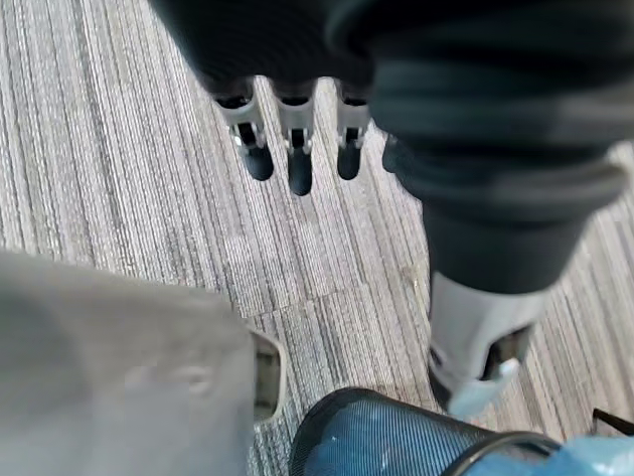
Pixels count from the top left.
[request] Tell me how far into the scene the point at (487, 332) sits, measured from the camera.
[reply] Somewhere near 6.4 cm.
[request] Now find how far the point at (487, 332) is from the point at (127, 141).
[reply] I get 43.8 cm.
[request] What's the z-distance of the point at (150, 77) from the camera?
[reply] Estimated at 41.5 cm.
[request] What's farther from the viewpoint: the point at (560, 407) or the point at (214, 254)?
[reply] The point at (560, 407).
